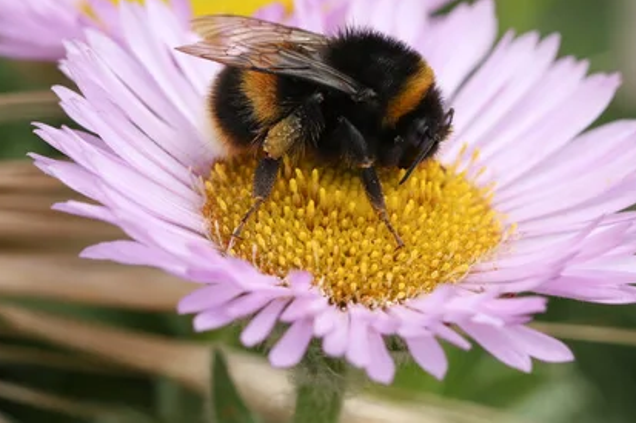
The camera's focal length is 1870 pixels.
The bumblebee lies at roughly 113 millimeters from the camera.
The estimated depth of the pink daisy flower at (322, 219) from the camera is 115 millimeters.
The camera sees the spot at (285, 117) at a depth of 114 millimeters.
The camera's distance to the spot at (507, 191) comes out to 126 millimeters.
